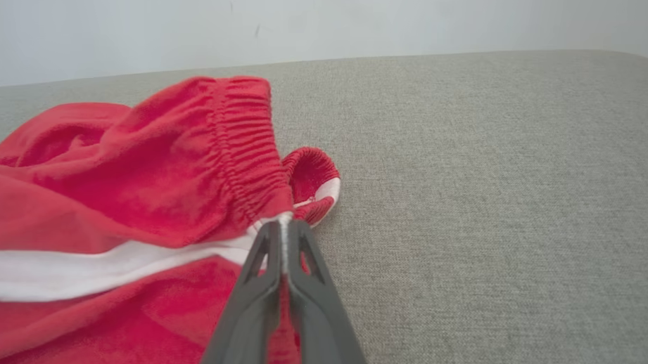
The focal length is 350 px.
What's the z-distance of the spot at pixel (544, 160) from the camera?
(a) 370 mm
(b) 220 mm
b
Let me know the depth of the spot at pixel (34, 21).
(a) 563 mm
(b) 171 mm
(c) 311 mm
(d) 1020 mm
a
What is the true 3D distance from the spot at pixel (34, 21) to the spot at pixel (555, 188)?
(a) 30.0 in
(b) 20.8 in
a
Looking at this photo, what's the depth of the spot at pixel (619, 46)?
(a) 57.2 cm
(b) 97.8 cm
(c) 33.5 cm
a
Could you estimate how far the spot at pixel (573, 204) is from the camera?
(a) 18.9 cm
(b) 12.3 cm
a
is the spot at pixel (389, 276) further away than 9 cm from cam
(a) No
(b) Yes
b
